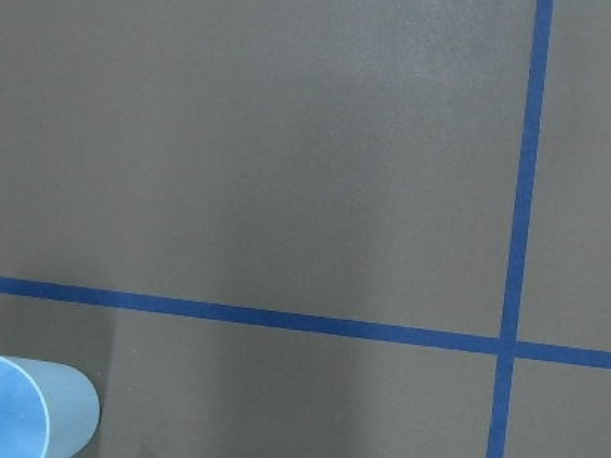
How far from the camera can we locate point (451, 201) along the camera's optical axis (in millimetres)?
418

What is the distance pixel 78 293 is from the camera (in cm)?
44.3

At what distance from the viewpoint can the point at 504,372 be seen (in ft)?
1.318

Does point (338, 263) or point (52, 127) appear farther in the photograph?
point (52, 127)

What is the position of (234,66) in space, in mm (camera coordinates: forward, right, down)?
(446, -45, -104)

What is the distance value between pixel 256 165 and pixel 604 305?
23.0cm

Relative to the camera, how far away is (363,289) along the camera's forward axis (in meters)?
0.419

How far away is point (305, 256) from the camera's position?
426 millimetres

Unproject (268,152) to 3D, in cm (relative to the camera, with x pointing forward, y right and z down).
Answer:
(43.7, -2.3, -4.8)

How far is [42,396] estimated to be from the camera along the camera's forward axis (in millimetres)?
351

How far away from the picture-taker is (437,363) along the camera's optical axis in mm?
408

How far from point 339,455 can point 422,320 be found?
0.096 metres

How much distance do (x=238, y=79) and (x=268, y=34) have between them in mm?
34

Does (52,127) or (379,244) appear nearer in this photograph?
(379,244)

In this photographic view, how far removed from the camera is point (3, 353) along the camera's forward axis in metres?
0.445

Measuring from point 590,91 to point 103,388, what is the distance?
13.91 inches

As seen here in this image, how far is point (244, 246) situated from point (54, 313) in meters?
0.126

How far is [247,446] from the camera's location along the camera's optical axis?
41.8 cm

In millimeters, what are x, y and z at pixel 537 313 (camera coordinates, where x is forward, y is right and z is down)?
(403, 140, 51)

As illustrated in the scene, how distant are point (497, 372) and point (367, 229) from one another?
117 millimetres

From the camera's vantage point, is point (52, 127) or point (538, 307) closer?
point (538, 307)
